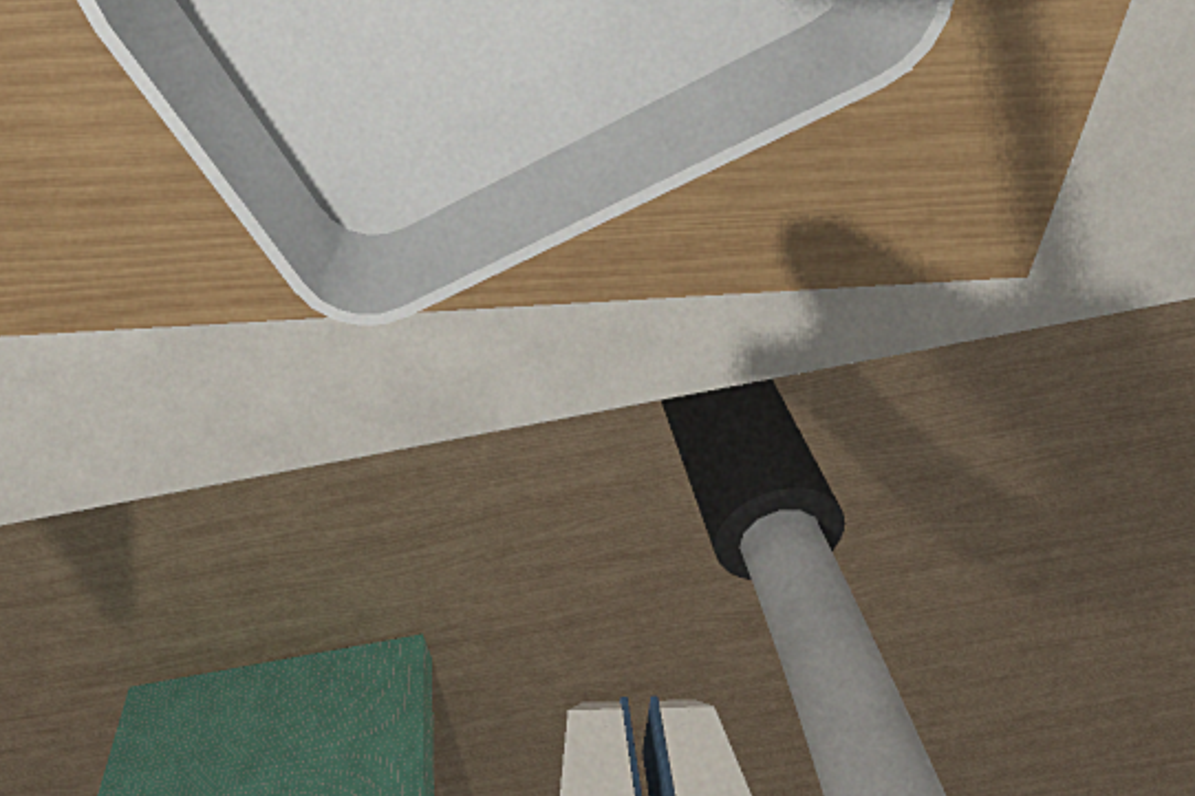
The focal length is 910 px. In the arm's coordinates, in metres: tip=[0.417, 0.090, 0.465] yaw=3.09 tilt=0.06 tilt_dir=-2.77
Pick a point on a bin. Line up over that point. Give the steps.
Bin: pixel (497, 36)
Spot straight below the gripper: (479, 3)
Error right in the image: about 0.008 m
Error up in the image: about -0.015 m
Image right, in the arm's axes = (cos(yaw), sin(yaw)) = (cos(3.09), sin(3.09)) = (-0.999, 0.052)
Image up, in the arm's axes = (-sin(yaw), cos(yaw)) = (-0.052, -0.999)
Move = error right * image right + error up * image up = 0.008 * (-0.999, 0.052) + (-0.015) * (-0.052, -0.999) = (-0.007, 0.015) m
New position = tip + move = (0.417, 0.090) + (-0.007, 0.015) = (0.410, 0.105) m
Length of the move = sqrt((-0.007)^2 + 0.015^2) = 0.017 m
Lined up before moving (within 0.02 m)? 0.017 < 0.02, so yes
